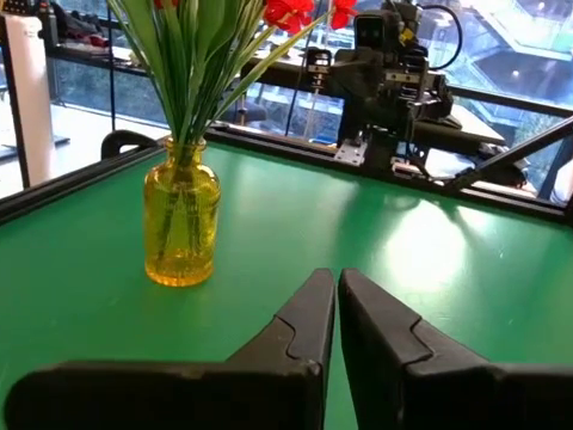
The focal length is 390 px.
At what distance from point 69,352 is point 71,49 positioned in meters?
2.253

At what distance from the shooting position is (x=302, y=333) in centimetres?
6.8

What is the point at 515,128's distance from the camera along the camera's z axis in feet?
10.622

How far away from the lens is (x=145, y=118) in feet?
11.636

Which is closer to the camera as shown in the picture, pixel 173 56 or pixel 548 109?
pixel 173 56

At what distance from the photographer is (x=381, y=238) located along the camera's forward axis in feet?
1.669

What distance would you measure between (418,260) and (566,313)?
0.167 m

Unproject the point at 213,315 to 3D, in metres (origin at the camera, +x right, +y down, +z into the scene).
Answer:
(-0.061, 0.085, 0.325)

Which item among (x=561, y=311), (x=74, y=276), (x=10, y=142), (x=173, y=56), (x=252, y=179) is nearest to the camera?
(x=173, y=56)

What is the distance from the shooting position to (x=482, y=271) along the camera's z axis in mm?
467

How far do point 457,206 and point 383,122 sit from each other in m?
0.198

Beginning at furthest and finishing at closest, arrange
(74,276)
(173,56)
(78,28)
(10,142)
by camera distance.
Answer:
(10,142) > (78,28) > (74,276) > (173,56)

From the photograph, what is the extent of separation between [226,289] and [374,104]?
1.533 ft

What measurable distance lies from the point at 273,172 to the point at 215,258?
294 mm

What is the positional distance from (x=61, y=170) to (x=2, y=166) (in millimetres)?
338

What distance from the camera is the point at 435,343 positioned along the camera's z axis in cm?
6.3

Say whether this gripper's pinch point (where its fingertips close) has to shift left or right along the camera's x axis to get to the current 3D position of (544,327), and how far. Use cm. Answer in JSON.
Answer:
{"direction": "right", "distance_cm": 25.1}

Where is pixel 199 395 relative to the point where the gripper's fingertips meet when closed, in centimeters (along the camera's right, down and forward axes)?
(-2.2, -0.4, -7.3)

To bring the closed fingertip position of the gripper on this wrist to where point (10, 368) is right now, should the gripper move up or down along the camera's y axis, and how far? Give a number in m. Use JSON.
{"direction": "down", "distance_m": 0.079}

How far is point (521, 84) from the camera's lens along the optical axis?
312.3 cm

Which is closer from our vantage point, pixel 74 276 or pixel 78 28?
pixel 74 276

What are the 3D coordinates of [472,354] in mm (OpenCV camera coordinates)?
(30, 22, 60)

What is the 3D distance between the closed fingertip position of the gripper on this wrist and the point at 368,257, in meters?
0.359

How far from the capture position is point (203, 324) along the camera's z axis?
0.315 metres

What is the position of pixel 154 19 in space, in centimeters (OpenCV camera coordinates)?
(-8.4, -12.5, 25.0)

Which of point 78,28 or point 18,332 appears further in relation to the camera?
point 78,28

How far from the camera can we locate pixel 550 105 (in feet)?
10.165
